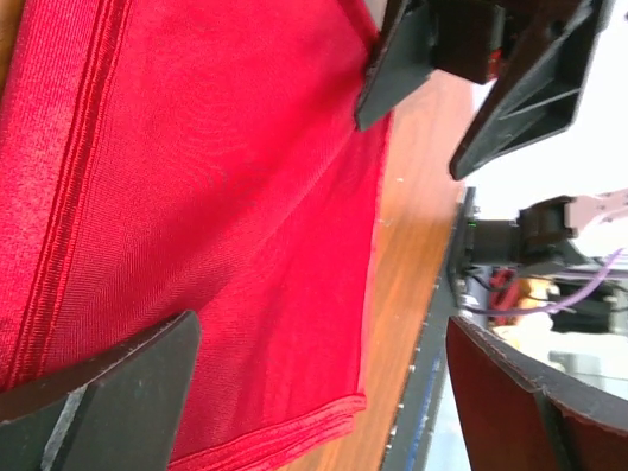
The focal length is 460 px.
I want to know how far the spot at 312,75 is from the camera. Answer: ~22.8 cm.
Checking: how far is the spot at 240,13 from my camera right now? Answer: ~17.9 cm.
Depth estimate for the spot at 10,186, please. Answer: ~10.5 cm.
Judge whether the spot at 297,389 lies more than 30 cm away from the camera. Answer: No.
